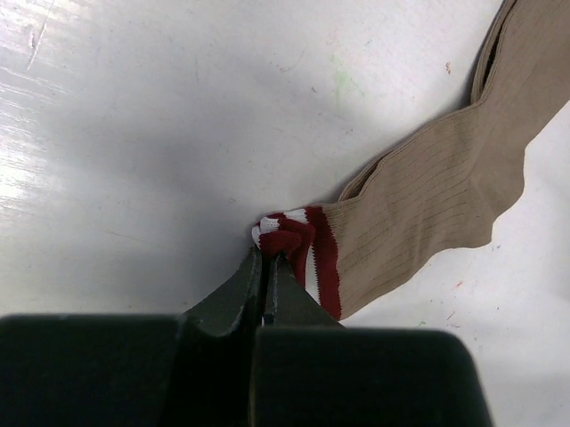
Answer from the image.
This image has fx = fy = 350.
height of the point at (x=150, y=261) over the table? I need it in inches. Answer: Its height is 0.0 inches.
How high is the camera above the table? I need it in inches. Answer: It's 5.1 inches up.
